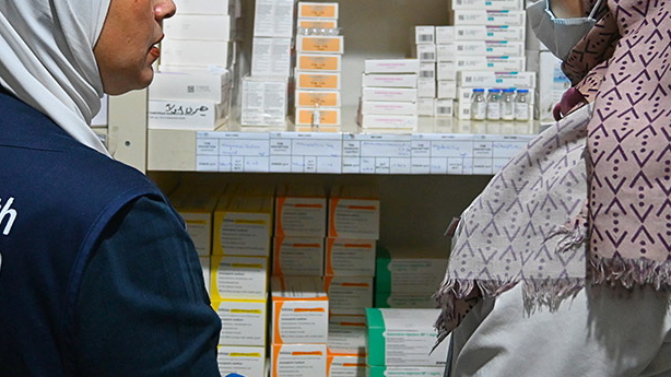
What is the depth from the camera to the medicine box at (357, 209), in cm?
175.2
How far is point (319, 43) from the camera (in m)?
1.68
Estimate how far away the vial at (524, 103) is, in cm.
168.7
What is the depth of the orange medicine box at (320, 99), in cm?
166.4
